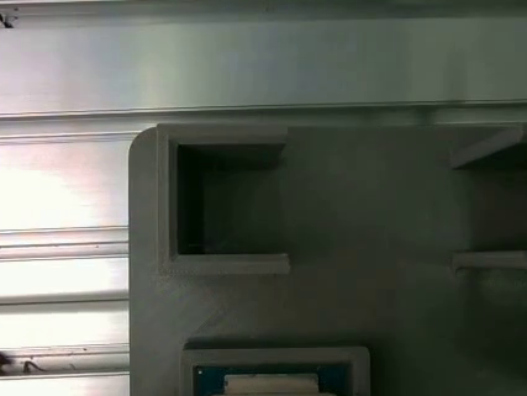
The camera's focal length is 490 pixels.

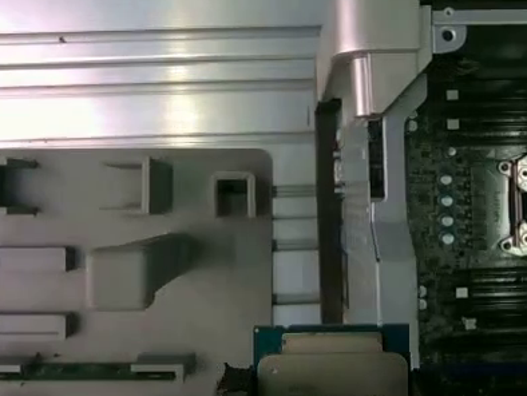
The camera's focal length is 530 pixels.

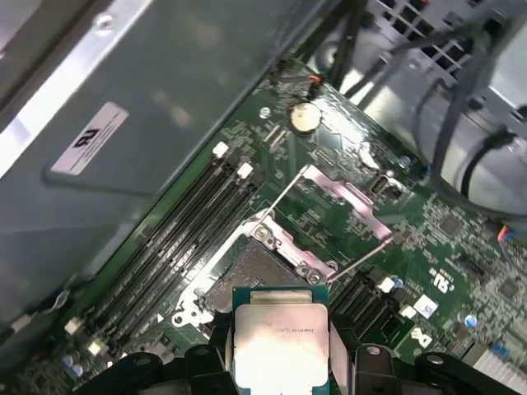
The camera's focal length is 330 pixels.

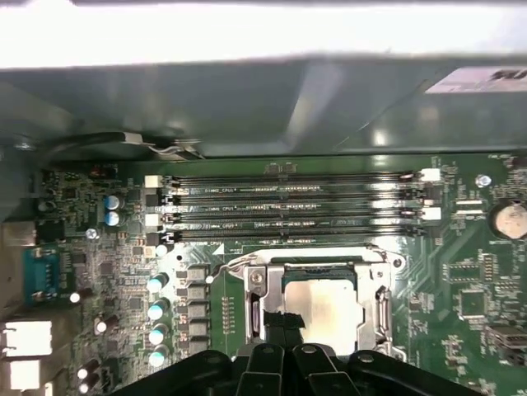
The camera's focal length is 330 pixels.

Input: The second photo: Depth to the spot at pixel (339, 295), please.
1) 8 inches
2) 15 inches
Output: 2
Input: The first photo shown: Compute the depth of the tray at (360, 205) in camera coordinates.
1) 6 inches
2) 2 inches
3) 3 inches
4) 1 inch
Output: 1
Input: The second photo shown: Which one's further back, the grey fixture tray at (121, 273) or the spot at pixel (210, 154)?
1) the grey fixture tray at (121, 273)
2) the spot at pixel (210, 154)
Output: 2
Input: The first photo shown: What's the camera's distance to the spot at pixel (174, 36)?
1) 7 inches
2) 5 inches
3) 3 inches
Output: 1
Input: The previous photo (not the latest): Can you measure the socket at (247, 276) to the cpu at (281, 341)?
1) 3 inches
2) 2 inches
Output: 1
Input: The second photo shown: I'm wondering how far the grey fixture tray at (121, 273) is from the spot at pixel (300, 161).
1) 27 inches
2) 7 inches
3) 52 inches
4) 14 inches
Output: 2
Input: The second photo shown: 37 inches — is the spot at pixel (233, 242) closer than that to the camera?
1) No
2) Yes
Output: 2
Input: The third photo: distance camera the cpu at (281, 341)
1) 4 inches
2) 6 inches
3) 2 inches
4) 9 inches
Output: 2
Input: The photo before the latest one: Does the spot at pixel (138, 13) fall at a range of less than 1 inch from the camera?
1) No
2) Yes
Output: 1
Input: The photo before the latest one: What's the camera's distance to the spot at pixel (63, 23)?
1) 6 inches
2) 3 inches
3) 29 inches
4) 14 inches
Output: 2
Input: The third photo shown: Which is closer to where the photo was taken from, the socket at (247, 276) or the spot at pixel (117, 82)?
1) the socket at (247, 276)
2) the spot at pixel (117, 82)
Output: 2
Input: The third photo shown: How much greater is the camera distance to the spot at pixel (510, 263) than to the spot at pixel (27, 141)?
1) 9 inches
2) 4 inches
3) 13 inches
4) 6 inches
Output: 4
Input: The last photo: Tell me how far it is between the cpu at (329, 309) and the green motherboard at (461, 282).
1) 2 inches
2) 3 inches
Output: 2
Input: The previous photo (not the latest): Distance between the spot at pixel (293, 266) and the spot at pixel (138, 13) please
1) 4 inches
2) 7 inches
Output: 2
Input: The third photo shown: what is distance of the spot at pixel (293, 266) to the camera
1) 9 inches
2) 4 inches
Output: 1
